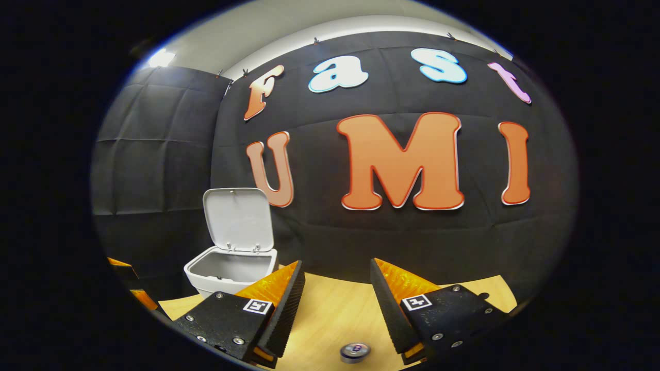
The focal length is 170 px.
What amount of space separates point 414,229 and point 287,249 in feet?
1.654

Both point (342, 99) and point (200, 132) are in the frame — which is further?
point (200, 132)

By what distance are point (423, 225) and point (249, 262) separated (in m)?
0.498

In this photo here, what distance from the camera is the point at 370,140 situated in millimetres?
431

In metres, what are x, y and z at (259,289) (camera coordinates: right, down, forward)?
(-0.051, 0.082, 0.092)

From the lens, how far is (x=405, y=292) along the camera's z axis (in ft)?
0.268

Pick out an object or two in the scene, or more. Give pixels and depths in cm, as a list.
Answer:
- bin [229,270]: 37.0 cm

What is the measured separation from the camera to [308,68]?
50.7 centimetres

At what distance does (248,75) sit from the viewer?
0.672 metres

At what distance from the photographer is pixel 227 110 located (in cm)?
73.7

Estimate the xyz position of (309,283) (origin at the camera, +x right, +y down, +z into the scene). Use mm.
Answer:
(-79, 421, 557)

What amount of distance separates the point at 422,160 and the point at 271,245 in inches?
18.56

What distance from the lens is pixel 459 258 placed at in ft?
1.180

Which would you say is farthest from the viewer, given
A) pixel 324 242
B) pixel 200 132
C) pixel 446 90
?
pixel 200 132

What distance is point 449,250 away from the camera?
0.374 metres

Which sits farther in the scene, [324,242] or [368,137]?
[324,242]

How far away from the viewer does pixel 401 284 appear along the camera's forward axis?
0.095 meters

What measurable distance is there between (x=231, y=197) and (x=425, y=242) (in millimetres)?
560
